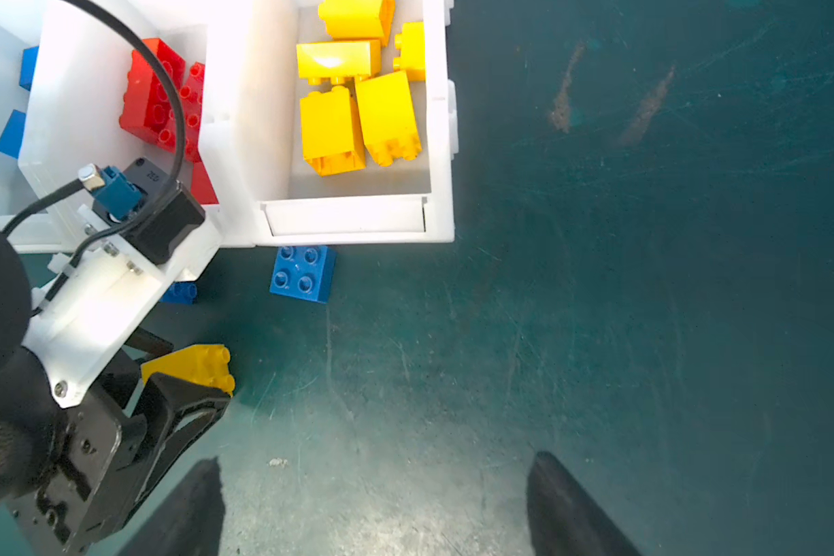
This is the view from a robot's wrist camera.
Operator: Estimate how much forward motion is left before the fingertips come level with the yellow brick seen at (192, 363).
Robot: 5.2in
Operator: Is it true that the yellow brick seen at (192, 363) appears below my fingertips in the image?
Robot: No
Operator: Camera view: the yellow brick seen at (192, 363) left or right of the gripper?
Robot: Left
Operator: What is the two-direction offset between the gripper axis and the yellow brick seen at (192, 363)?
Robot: 3.6in to the left and 3.6in down
